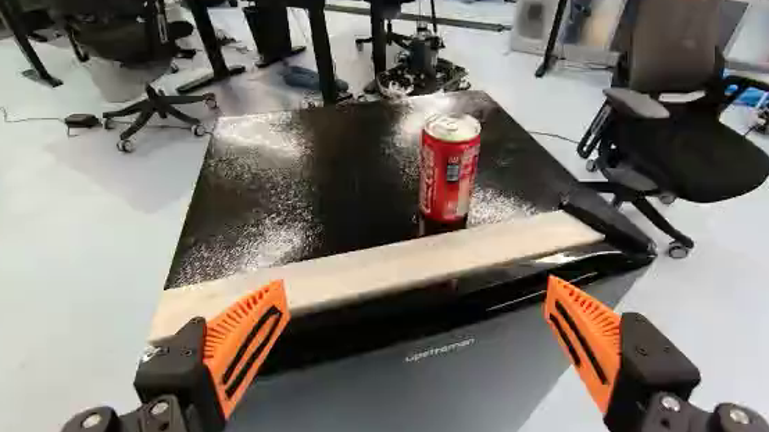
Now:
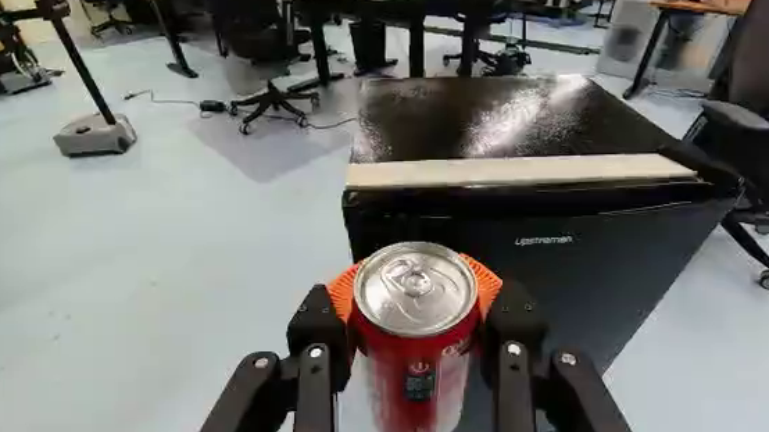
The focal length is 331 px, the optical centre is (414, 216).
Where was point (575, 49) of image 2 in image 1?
[488, 26]
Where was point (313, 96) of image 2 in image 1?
[207, 98]
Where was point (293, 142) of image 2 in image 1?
[187, 156]
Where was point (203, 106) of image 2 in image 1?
[69, 122]
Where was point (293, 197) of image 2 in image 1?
hidden
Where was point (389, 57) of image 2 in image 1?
[296, 44]
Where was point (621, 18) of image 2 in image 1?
out of view
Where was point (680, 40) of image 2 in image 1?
[583, 15]
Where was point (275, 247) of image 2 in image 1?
hidden
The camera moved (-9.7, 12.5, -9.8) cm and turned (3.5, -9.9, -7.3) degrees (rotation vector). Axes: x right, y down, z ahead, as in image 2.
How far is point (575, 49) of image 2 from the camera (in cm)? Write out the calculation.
Same point in image 1: (488, 26)
Lens distortion: small
Without the rotation = (488, 26) rotated by (-3.5, 9.9, 7.3) degrees = (571, 56)
Parallax in y = 56 - 49 = 7 px, too small to triangulate
Depth ~ 396.6 cm
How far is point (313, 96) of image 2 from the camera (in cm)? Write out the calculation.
Same point in image 1: (207, 98)
Lens distortion: small
Without the rotation = (207, 98) rotated by (-3.5, 9.9, 7.3) degrees = (296, 110)
Parallax in x = 296 - 313 = -17 px
Pixels from centre = 296 - 414 = -118 px
Depth = (focal length * move right - pixels from centre * move ahead) / parallax = (331 * (-9.7) - (-118) * (-9.8)) / (-17) = (-3210.7 - 1156.4) / (-17) = -4367.1 / (-17) = 256.9 cm
